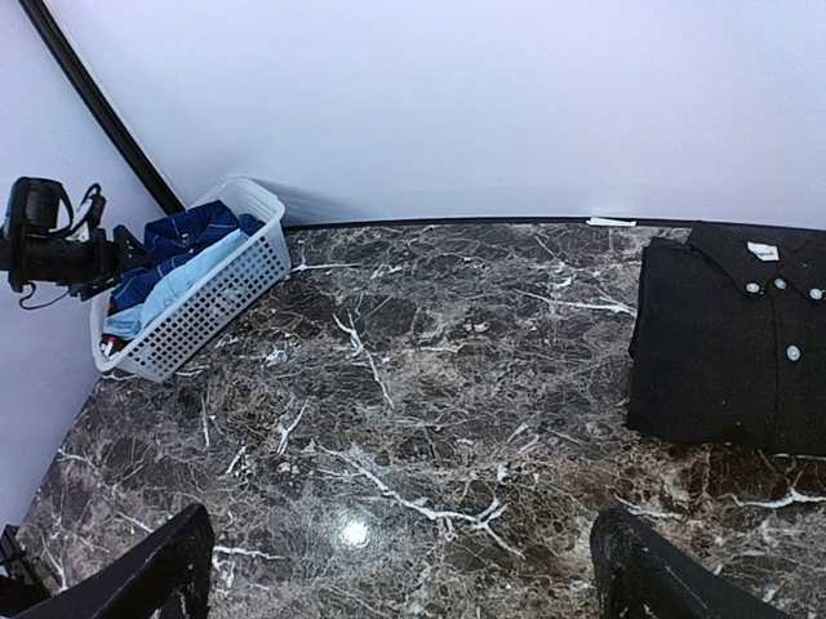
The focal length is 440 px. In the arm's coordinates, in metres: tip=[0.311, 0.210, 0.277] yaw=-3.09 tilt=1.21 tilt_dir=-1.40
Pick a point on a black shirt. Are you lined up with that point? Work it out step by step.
Black shirt: at (736, 335)
Going straight down, the gripper lands at: (511, 604)
Error right in the picture ~ 0.218 m
Error up in the picture ~ 0.152 m
Picture right, in the arm's axes = (cos(yaw), sin(yaw)) = (cos(-3.09), sin(-3.09)) = (-0.999, -0.052)
Picture up, in the arm's axes = (-sin(yaw), cos(yaw)) = (0.052, -0.999)
Move = error right * picture right + error up * picture up = 0.218 * (-0.999, -0.052) + 0.152 * (0.052, -0.999) = (-0.210, -0.163) m
New position = tip + move = (0.311, 0.210) + (-0.210, -0.163) = (0.101, 0.047) m
Length of the move = sqrt((-0.210)**2 + (-0.163)**2) = 0.266 m
Lined up (within 0.02 m)? 0.266 >= 0.02, so no
